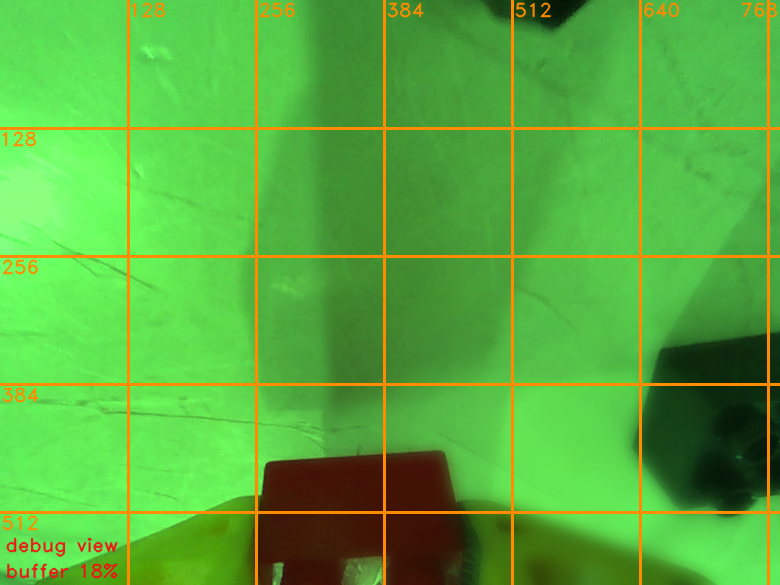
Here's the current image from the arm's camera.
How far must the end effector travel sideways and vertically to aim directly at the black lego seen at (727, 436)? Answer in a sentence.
Centering the claw on the black lego seen at (727, 436) means moving it 0.071 meters to the right and 0.007 meters up.

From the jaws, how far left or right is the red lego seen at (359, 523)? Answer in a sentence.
Seen from the wrist camera, the red lego seen at (359, 523) is offset from the fingertips by 0.001 meters to the left.

